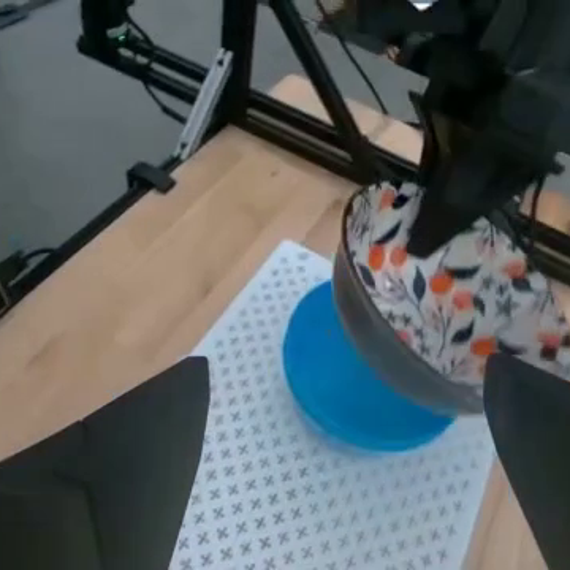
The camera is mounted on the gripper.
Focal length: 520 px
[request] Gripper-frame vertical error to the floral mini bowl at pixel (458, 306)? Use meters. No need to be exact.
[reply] Down: 0.05 m.
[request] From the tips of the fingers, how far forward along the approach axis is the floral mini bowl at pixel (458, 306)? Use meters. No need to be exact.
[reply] About 0.16 m.
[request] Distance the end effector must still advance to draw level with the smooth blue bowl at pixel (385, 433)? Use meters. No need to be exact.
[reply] About 0.15 m.
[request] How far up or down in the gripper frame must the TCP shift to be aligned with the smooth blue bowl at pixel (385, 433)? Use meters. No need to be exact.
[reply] Down: 0.13 m.
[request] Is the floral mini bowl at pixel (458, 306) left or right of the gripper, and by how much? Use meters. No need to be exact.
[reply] Right: 0.07 m.
